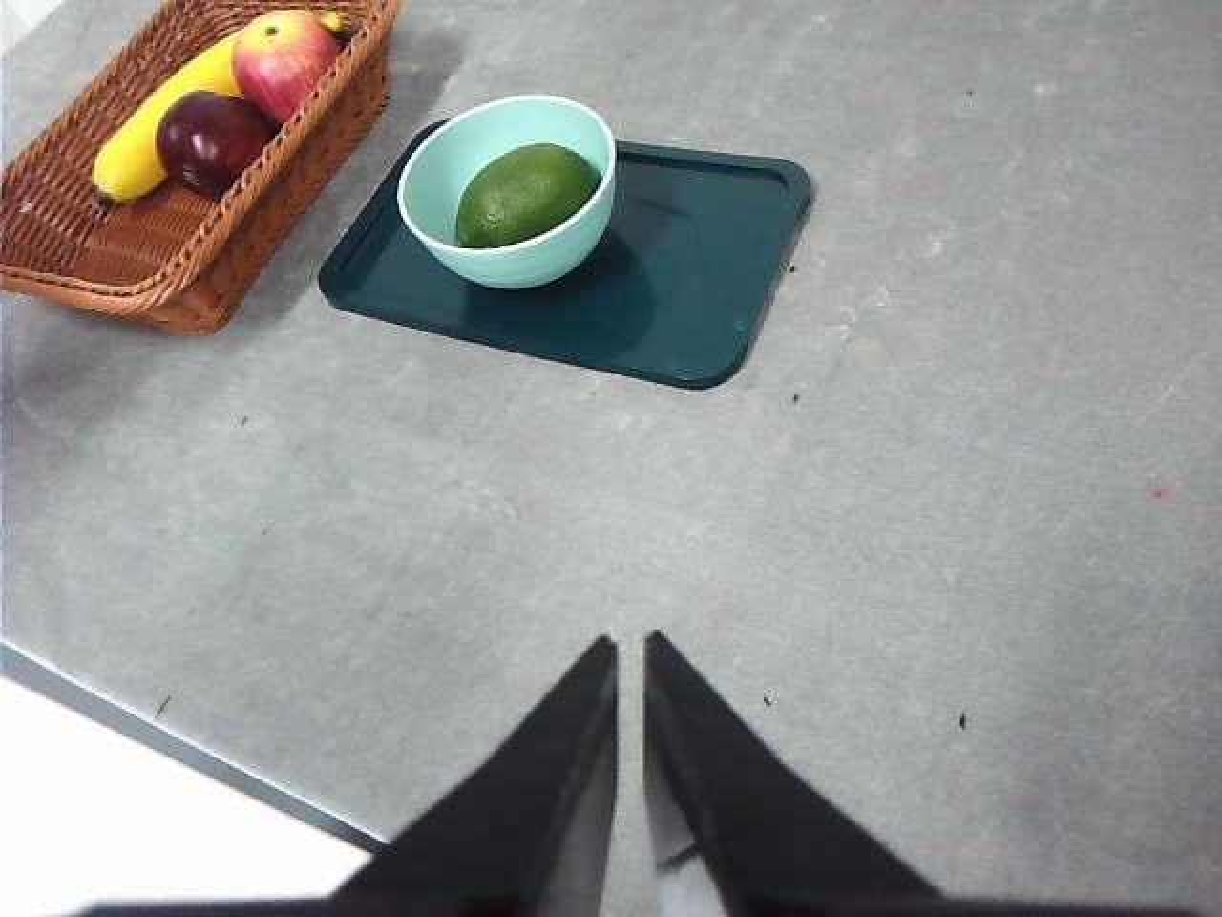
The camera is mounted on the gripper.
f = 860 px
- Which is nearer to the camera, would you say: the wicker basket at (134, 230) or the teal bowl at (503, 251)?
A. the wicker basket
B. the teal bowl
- B
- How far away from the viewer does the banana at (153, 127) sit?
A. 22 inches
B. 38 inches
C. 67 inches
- A
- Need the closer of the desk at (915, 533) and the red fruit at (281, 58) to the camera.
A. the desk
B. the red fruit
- A
